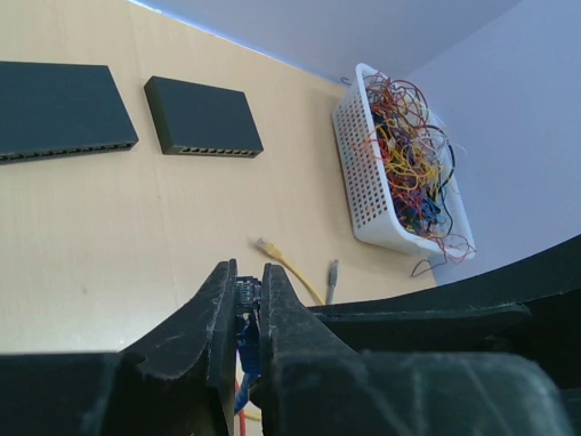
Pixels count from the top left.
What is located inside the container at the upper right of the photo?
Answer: A tangle of multicoloured wires is inside the container.
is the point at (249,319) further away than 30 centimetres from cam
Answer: no
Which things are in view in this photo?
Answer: The photo shows two dark rectangular boxes, a white basket of tangled wires, several cables, a light wooden surface and a black gripper.
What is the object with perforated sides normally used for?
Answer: It is normally used for storing and carrying loose items.
